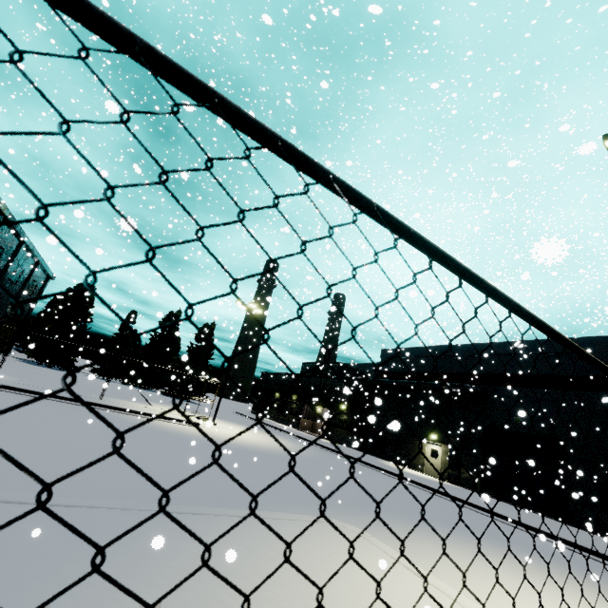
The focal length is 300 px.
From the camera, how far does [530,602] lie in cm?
639

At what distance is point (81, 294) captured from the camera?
51.8 metres

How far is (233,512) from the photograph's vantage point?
639cm

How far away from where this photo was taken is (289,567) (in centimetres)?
480

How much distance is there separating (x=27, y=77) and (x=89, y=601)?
186 inches

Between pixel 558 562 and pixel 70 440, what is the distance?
53.5ft

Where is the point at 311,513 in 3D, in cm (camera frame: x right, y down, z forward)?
(20, 594, 862)

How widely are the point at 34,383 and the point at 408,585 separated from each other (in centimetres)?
2447

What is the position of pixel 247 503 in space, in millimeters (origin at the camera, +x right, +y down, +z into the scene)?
(-1506, 5329, 8102)

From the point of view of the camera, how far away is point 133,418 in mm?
17516

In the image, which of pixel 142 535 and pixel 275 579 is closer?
pixel 275 579

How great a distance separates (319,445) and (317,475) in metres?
14.0

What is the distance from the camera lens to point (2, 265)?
133ft

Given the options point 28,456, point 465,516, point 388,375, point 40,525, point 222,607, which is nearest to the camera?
point 222,607

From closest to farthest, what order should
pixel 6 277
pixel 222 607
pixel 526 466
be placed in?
pixel 222 607, pixel 526 466, pixel 6 277

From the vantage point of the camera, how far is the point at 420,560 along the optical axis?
23.6 feet

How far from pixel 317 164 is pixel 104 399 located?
25.2 m

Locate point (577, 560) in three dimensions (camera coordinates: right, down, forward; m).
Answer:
(9.57, 9.00, 10.65)

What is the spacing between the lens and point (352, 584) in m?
4.79

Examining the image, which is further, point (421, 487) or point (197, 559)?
point (421, 487)

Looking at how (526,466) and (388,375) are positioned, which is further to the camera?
(388,375)

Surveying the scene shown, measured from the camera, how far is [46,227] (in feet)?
1.40

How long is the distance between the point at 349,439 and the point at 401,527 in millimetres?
25471
